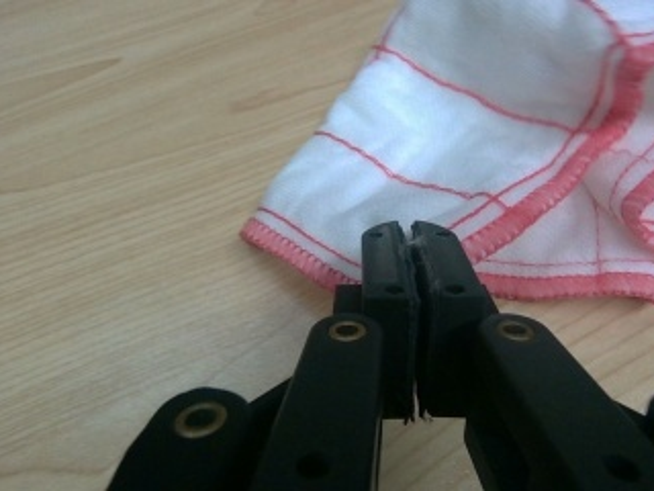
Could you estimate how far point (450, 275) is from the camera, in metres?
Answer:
0.079 metres
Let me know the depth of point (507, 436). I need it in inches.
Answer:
2.4 inches
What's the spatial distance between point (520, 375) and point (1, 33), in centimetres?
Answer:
26.3 centimetres
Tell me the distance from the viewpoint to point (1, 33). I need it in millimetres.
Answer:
215 millimetres
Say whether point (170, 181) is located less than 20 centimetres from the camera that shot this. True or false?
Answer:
True
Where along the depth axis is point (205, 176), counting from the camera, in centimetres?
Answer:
16.1 centimetres
